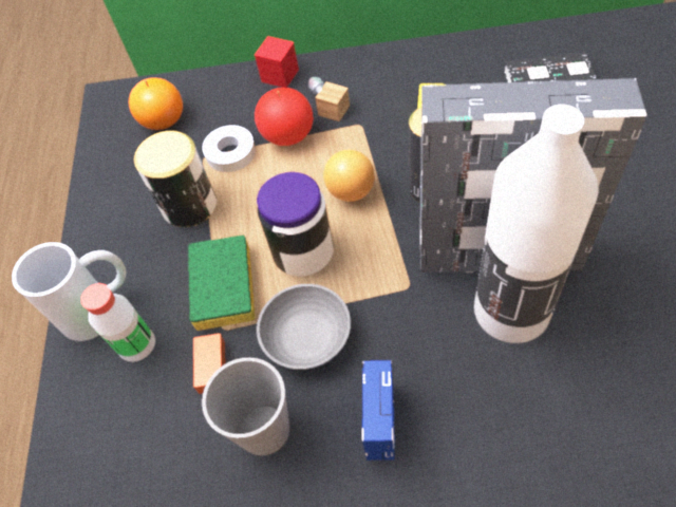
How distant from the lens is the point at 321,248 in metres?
0.769

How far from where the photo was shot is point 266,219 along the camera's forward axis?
718mm

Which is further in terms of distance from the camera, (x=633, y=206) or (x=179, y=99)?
(x=179, y=99)

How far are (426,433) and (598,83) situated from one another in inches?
15.24

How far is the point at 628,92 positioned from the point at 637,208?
0.283 m

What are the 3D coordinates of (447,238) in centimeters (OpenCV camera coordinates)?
(12.3, -1.7, 72.4)

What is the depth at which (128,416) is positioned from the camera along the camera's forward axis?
2.387 ft

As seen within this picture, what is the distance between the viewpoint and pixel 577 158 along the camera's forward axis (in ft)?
1.674

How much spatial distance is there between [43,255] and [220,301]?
20.1cm

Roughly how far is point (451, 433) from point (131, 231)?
48.8 centimetres

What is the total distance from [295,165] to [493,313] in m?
0.362

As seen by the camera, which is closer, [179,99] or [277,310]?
[277,310]

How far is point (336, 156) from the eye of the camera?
0.820 meters

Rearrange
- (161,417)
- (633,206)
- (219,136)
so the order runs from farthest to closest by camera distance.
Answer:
1. (219,136)
2. (633,206)
3. (161,417)

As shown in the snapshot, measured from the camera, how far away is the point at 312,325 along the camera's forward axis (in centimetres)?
76.0

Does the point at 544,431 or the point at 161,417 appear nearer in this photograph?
the point at 544,431

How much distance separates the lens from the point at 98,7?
256.4 cm

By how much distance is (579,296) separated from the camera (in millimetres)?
751

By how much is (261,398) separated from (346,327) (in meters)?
0.121

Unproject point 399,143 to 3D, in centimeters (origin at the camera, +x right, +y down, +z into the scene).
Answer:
(8.7, -15.5, 90.7)

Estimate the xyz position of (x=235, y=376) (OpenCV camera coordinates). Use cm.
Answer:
(-10.3, 12.3, 65.4)

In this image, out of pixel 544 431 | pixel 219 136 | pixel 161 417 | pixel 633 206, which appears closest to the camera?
pixel 544 431

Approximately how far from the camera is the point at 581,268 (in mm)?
766
